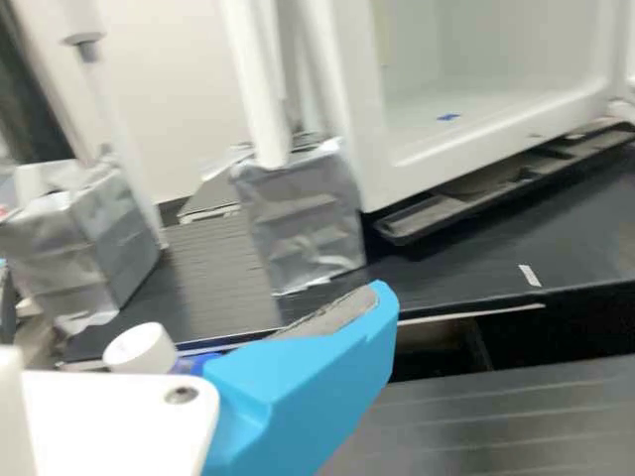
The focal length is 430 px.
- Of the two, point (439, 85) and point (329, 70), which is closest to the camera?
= point (329, 70)
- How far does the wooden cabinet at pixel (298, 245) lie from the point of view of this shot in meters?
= no wooden cabinet in this image
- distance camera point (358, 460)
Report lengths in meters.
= 0.276
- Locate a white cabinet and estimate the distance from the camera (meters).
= (356, 119), 0.354 m
